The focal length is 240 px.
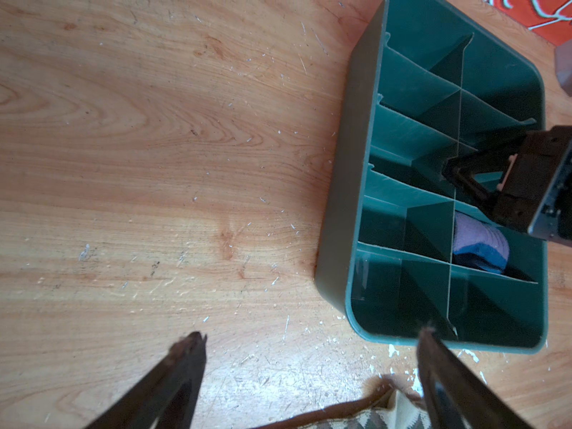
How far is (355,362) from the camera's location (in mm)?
255

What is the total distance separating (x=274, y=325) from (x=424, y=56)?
337 mm

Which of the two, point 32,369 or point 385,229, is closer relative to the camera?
point 32,369

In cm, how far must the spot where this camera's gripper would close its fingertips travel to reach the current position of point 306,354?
16.8

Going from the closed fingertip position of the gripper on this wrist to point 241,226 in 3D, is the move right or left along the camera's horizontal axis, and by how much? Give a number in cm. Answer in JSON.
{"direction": "left", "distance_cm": 5.0}

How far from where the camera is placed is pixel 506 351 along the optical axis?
0.672ft

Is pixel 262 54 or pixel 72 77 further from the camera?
pixel 262 54

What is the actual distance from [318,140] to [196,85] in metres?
0.132

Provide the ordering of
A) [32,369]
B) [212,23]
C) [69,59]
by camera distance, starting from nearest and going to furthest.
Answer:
[32,369] < [69,59] < [212,23]

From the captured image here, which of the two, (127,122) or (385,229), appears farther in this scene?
(385,229)

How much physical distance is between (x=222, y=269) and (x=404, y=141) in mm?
229

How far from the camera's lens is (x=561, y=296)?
360 millimetres

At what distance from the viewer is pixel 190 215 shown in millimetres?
225

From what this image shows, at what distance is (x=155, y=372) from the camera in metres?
0.076

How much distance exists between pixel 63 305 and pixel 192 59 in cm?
21.9

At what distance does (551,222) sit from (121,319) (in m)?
0.319

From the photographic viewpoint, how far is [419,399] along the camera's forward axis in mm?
272

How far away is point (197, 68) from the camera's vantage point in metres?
0.238

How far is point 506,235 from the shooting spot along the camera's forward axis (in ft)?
0.868

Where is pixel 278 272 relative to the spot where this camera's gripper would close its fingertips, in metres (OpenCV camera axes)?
(-0.014, 0.006, 0.146)

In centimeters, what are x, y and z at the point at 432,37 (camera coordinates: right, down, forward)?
(16.8, -18.9, 25.3)

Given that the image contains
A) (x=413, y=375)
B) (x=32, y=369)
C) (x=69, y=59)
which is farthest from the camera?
(x=413, y=375)

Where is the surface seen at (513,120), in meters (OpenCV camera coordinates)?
(0.277, -0.107, 0.263)

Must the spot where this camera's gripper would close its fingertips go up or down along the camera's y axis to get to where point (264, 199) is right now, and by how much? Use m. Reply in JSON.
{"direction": "up", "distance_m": 0.063}

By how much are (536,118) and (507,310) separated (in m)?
0.217

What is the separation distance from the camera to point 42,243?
0.198 m

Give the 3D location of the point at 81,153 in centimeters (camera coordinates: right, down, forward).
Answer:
(-16.2, -4.6, 20.8)
